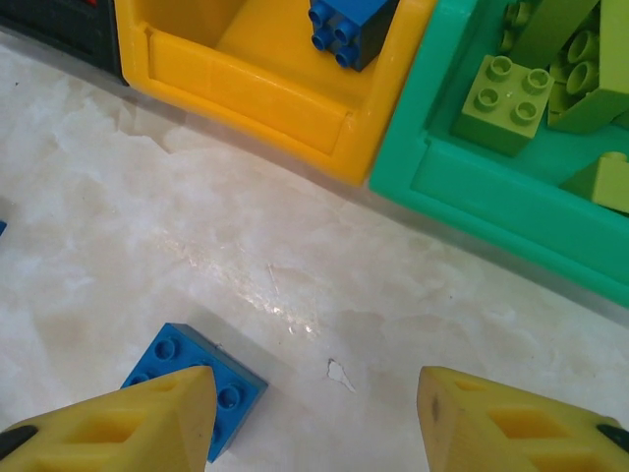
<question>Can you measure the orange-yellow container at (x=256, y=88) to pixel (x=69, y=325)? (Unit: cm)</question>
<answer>14.0 cm</answer>
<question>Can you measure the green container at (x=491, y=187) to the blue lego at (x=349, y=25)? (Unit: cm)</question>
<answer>9.6 cm</answer>
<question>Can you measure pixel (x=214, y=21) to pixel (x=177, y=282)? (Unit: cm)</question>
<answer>13.4 cm</answer>
